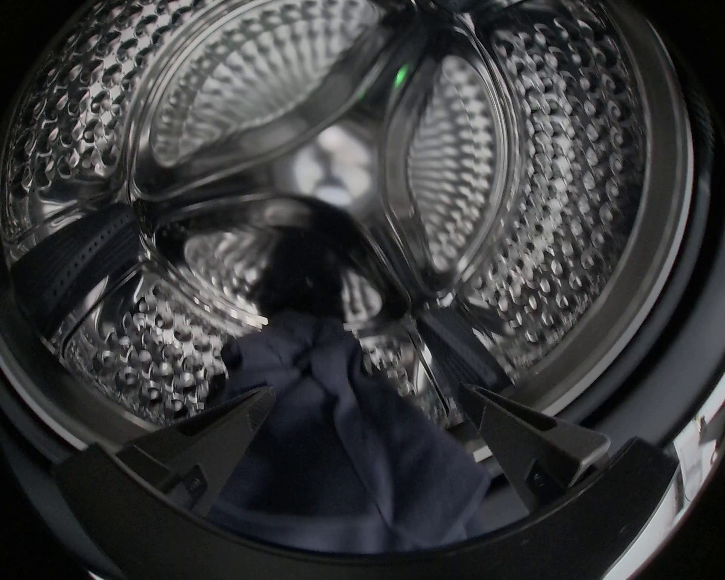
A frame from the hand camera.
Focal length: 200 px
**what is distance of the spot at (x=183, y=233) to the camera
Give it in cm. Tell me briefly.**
Its depth is about 17.4 cm.

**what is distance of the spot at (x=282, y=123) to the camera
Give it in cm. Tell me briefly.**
Its depth is about 13.0 cm.

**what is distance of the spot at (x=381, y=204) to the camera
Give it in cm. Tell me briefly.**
Its depth is about 19.4 cm.

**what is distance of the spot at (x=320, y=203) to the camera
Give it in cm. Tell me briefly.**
Its depth is about 18.3 cm.

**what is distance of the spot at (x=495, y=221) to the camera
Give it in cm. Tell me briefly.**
Its depth is about 24.9 cm.

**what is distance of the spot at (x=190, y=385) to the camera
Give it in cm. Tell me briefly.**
Its depth is about 14.7 cm.

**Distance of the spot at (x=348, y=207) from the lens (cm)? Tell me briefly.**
Roughly 19.0 cm from the viewpoint.

